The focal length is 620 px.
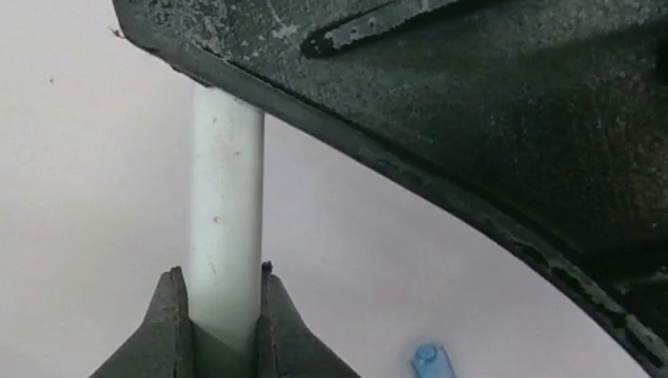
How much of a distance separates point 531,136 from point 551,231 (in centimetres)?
1.2

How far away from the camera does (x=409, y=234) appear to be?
1.025 ft

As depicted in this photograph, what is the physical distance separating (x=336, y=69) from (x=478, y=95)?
20 mm

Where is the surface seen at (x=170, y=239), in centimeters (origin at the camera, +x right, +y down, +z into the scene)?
(-6.9, 2.1, 25.2)

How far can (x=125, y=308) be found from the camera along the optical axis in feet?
0.836

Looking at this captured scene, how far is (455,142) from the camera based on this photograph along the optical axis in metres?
0.087

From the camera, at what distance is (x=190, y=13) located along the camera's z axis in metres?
0.096

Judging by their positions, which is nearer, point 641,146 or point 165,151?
point 641,146

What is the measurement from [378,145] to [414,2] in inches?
0.77

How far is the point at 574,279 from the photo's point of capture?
83 millimetres

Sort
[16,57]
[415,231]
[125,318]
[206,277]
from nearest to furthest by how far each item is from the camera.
[206,277]
[16,57]
[125,318]
[415,231]

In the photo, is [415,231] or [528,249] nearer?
[528,249]

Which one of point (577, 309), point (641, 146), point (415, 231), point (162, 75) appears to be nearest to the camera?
point (641, 146)

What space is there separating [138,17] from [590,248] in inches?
2.95

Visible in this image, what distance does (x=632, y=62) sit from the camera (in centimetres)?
8.0

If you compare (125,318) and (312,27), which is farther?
(125,318)

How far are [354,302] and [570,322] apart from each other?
163 millimetres

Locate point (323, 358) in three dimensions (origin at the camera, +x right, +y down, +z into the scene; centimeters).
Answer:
(-0.2, 2.6, 9.3)

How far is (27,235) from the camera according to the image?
0.222 metres

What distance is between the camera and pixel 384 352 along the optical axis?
341mm

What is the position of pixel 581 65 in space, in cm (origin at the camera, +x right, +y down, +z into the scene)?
(3.0, -1.5, 8.2)

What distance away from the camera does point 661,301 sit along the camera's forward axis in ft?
0.267
